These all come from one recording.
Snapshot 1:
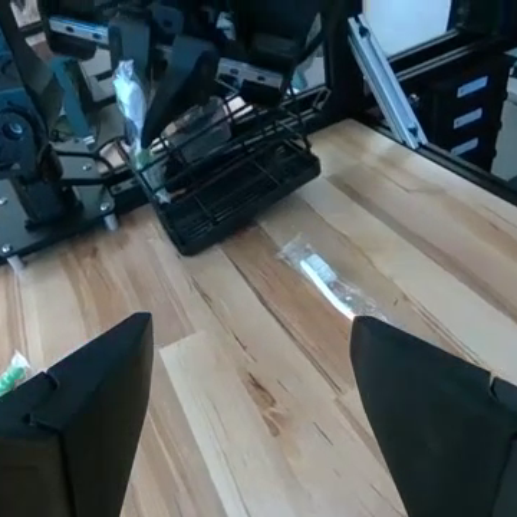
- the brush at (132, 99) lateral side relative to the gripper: Left
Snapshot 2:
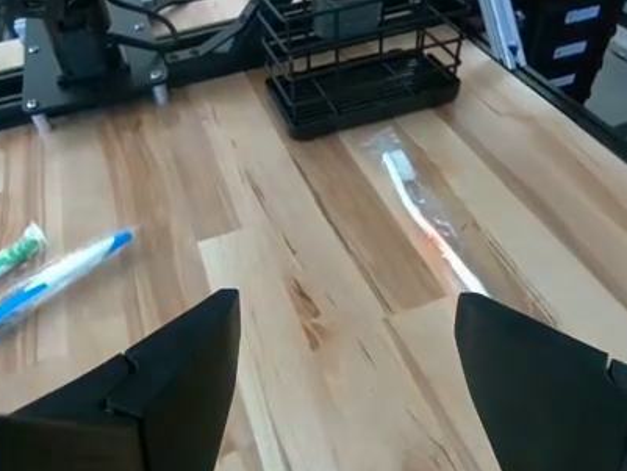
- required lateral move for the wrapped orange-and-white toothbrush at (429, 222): Right
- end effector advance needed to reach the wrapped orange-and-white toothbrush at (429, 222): 23 centimeters
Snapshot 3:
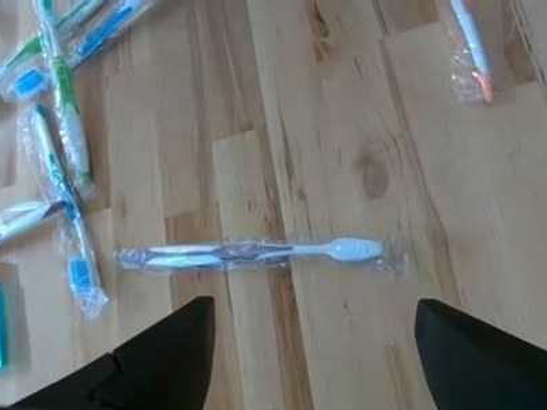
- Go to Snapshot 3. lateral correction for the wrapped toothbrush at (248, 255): Left
